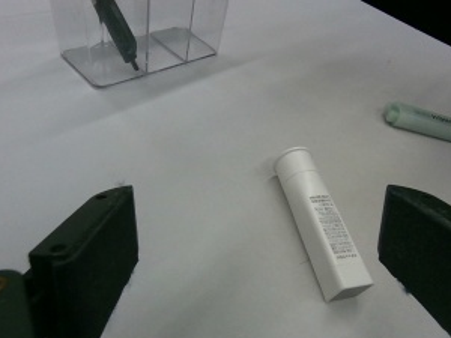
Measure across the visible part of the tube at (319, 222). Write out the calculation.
True size: about 2.6 cm
Edges: (297, 233), (339, 213)
Size in pixels = sqrt((339 - 297)^2 + (233 - 213)^2) = 47 px
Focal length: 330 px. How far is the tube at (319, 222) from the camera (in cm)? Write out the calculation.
Distance = focal length * true size / size in pixels = 330 * 2.6 / 47 = 18.3 cm
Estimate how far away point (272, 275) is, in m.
0.17
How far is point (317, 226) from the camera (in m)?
0.17
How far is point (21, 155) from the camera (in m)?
0.19
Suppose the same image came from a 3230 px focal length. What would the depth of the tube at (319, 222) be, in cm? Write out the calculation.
Distance = focal length * true size / size in pixels = 3230 * 2.6 / 47 = 178.7 cm
